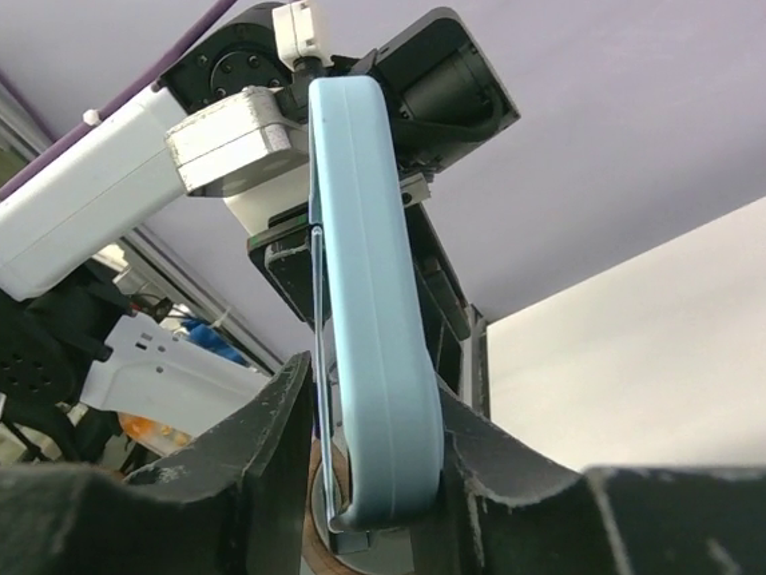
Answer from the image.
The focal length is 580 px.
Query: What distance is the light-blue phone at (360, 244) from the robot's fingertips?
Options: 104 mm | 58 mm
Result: 58 mm
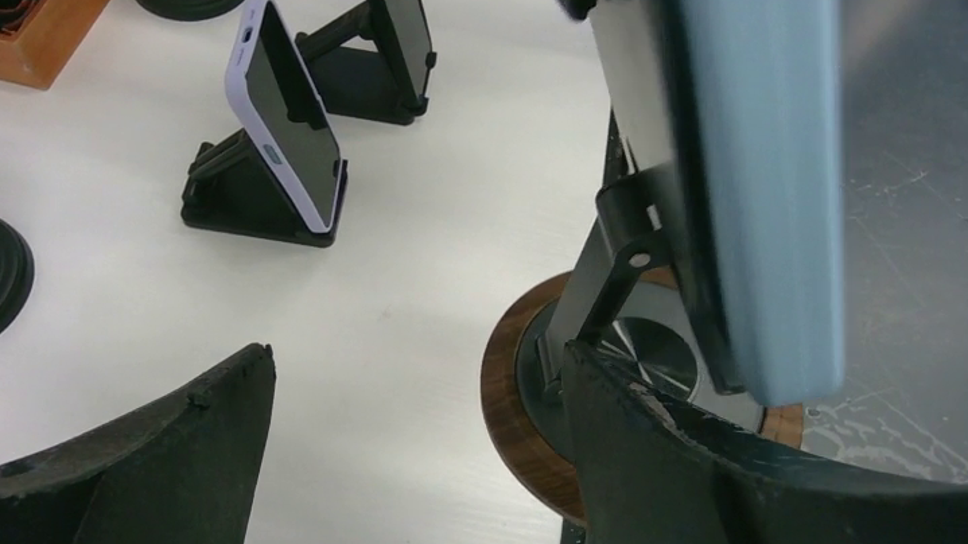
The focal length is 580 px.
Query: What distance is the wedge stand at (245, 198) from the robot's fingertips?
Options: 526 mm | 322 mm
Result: 322 mm
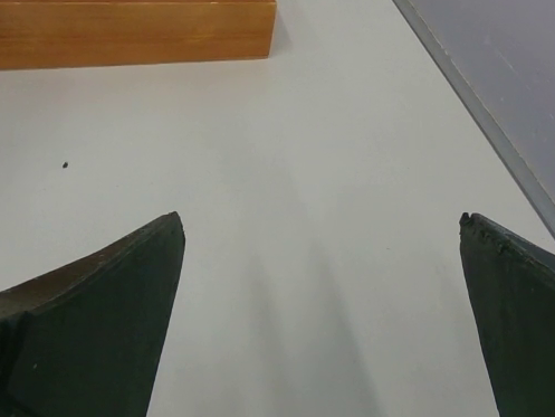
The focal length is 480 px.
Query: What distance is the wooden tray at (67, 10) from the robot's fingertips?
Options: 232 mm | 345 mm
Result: 232 mm
